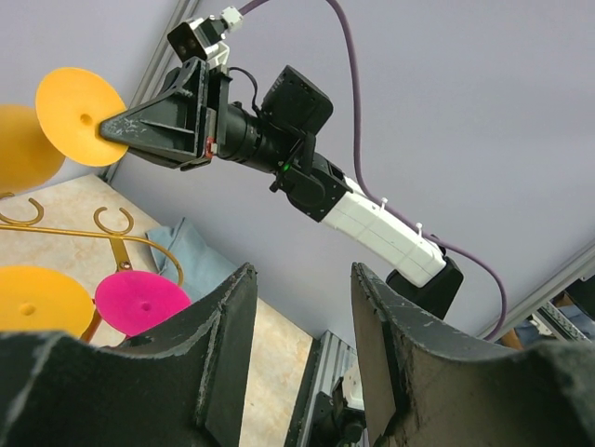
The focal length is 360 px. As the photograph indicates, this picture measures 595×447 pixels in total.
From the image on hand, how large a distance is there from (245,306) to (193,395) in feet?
0.18

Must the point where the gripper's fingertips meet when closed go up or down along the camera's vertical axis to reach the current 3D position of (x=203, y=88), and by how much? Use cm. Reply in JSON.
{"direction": "up", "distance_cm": 14.9}

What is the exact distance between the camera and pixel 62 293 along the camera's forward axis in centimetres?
25.1

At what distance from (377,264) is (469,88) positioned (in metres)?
0.43

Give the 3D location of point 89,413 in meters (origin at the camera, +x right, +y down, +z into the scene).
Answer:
(-0.024, 0.022, 0.041)

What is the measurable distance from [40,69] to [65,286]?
53.2 centimetres

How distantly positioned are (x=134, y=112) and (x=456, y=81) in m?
0.63

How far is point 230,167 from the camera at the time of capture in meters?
0.88

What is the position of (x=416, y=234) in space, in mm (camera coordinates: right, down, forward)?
(156, 14, 495)

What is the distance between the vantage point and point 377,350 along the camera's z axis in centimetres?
9.5

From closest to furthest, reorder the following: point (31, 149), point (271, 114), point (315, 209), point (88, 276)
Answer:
point (31, 149), point (271, 114), point (315, 209), point (88, 276)

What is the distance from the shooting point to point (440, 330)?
0.08 metres

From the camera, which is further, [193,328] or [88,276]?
[88,276]

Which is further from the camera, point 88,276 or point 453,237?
point 453,237

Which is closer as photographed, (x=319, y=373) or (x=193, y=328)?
(x=193, y=328)

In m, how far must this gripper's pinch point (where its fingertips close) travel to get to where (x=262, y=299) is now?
0.84

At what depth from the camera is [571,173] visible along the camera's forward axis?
0.74 meters

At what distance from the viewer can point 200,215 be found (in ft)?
3.09

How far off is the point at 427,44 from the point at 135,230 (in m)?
0.75

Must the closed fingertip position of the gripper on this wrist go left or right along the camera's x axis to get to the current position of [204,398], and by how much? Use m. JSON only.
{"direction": "left", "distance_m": 0.021}

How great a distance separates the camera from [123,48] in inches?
28.70

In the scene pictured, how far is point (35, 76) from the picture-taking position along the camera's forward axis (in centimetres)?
60.1

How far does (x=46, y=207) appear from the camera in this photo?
2.432 feet

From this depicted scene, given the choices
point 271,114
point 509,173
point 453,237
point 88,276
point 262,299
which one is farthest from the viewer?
point 262,299

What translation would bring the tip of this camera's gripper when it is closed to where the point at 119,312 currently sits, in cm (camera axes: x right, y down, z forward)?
(-13.5, 4.5, 11.5)

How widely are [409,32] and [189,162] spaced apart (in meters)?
0.56

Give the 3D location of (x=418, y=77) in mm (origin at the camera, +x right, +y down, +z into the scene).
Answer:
(234, -293, 723)
